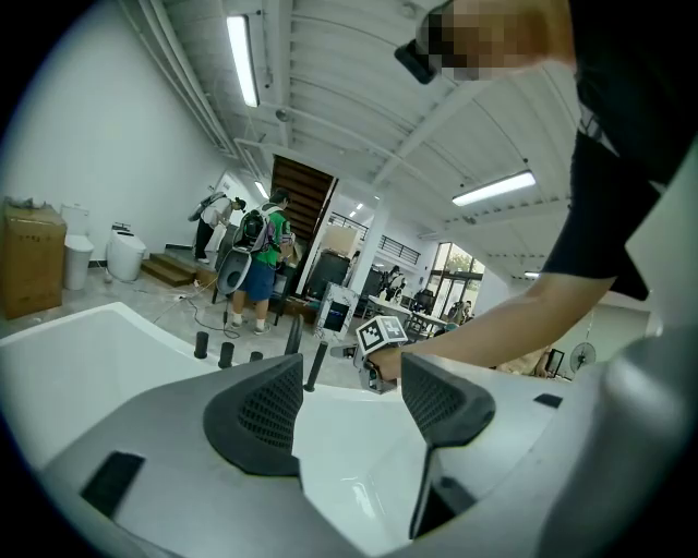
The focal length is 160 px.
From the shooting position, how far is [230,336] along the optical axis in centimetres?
144.8

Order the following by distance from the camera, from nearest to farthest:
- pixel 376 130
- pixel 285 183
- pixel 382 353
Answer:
pixel 382 353, pixel 376 130, pixel 285 183

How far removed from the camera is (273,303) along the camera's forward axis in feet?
8.260

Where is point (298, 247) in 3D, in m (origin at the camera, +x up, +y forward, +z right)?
(0.481, 2.733, -0.937)

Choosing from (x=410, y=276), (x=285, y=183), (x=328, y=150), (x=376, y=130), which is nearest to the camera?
(x=376, y=130)

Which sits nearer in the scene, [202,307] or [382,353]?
[382,353]

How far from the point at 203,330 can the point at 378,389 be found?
1865 millimetres

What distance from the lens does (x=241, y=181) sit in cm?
395.6

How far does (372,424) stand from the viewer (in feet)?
1.478

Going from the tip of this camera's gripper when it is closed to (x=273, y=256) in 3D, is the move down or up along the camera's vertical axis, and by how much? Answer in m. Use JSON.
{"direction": "up", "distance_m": 0.256}

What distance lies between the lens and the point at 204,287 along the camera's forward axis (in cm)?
218.3

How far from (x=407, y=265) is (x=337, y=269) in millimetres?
3105

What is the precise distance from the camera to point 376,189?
286.7 centimetres

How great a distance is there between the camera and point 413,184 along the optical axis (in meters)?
2.644

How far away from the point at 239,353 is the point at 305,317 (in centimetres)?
143.7

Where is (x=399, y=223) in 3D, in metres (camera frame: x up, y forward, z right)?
(1.705, 5.166, 1.534)

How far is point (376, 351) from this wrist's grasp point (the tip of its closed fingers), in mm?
261

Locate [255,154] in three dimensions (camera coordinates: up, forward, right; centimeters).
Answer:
(261.7, 276.0, -208.2)

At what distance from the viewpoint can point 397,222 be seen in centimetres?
514.0

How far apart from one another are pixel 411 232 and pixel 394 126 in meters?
3.949

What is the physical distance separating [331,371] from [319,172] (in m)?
3.489

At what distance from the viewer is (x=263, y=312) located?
1.756 meters

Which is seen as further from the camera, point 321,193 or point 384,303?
point 321,193

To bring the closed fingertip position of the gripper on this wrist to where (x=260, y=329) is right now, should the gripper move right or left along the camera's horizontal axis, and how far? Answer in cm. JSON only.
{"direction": "left", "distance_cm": 110.4}

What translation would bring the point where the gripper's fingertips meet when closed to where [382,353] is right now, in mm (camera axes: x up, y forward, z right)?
(-115, 223, 55)

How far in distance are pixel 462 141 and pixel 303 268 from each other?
3.026 meters

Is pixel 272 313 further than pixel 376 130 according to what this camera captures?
Yes
